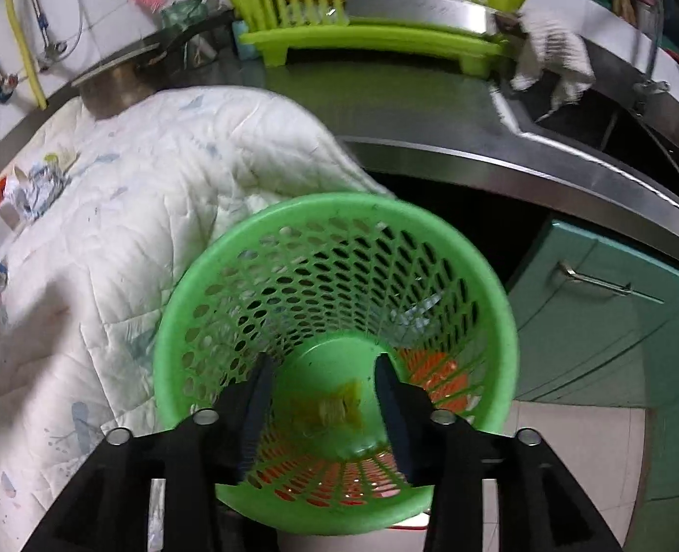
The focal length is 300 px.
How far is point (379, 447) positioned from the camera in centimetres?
35.6

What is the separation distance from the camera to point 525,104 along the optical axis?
27.1cm

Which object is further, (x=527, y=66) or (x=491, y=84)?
(x=491, y=84)

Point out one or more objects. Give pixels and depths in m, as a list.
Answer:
- yellowish scrap (337,408): 0.399 m
- green basket (204,290): 0.246 m

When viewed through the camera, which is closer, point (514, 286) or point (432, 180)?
point (432, 180)

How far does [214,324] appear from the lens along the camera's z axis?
0.861 feet

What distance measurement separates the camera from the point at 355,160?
245mm

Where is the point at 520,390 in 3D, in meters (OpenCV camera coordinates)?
(0.469, 0.287, 0.630)

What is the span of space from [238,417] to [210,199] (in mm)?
212

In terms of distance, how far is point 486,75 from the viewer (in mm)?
316

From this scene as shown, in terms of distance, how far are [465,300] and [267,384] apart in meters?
0.190

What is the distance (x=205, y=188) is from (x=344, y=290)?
0.674ft

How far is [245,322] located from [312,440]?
0.199 m

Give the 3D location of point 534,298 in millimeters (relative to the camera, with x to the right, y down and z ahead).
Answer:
(249, 27, 325)

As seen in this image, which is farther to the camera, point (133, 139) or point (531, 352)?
point (531, 352)

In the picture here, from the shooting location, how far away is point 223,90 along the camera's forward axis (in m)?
0.308

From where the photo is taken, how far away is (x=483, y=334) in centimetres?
21.1

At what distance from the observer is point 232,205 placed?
0.267 metres
